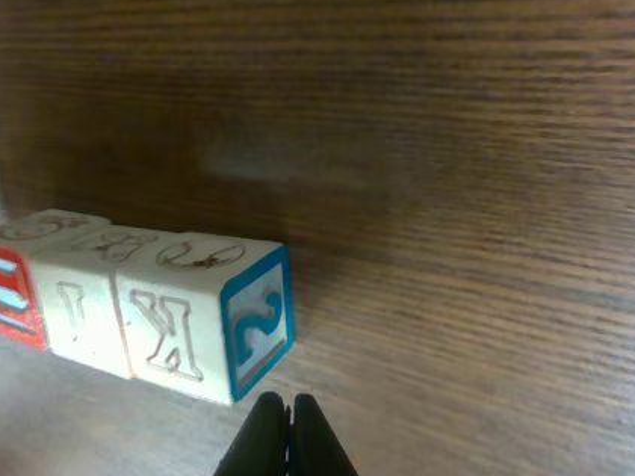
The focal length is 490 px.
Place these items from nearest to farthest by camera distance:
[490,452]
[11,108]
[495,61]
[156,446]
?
[495,61], [490,452], [11,108], [156,446]

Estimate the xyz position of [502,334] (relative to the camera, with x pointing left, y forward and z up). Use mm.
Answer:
(-39, 107, -21)

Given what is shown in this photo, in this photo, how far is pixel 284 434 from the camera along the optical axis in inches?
3.22

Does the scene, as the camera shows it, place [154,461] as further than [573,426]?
Yes

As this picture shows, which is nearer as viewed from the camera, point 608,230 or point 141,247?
point 608,230

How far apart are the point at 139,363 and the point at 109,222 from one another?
0.050 metres

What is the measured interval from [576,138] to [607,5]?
2.1 centimetres

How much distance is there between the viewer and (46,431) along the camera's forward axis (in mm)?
211

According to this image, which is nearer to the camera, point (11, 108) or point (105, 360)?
point (105, 360)

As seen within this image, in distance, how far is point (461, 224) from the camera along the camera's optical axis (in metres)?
0.103

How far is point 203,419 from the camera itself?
0.160 meters

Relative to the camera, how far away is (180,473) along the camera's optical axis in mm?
175

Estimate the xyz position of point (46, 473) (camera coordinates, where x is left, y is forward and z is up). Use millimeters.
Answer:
(130, 225, -113)

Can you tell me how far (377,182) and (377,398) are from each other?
5.6cm

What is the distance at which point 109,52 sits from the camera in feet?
0.421

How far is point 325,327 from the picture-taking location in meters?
0.126

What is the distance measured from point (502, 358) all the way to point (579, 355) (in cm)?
1.5

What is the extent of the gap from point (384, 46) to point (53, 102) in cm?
10.4

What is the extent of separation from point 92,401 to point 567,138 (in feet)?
0.601

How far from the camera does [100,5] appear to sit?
125 mm

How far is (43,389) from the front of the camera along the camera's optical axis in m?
0.201

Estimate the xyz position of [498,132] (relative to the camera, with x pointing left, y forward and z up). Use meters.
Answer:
(-0.034, 0.095, 0.020)

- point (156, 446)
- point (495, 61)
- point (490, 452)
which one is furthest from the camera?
point (156, 446)
